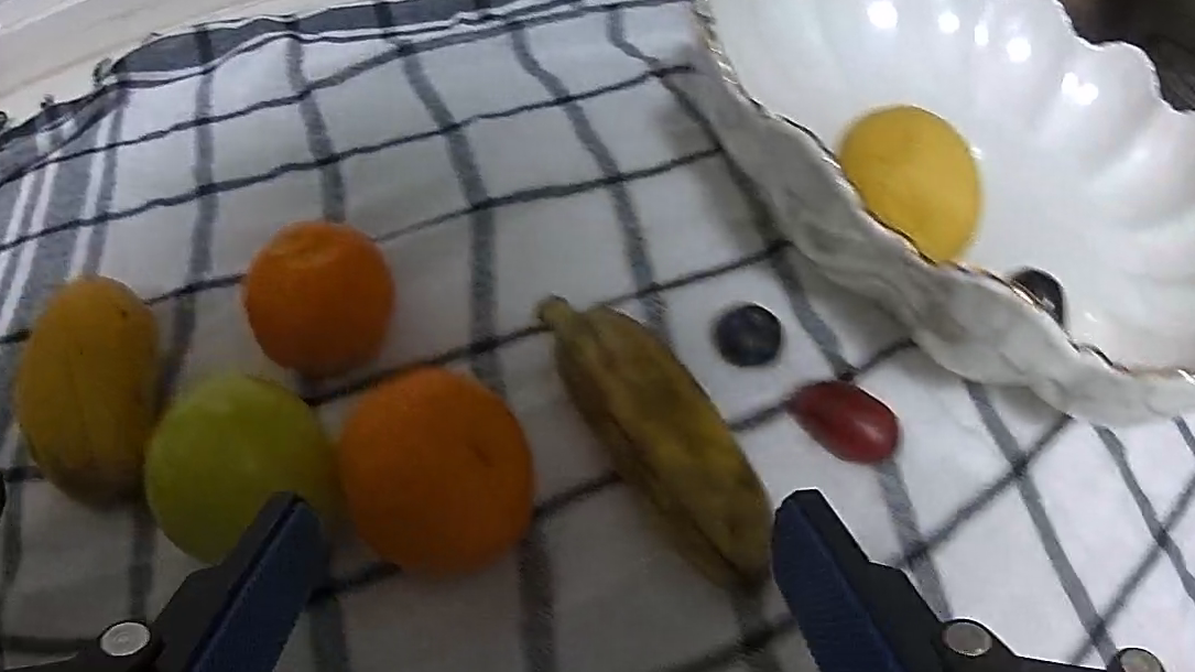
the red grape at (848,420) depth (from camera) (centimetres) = 17.2
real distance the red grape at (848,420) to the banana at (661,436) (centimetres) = 5.8
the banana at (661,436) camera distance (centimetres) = 15.7
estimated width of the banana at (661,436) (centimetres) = 2.9
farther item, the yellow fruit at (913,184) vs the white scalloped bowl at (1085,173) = white scalloped bowl
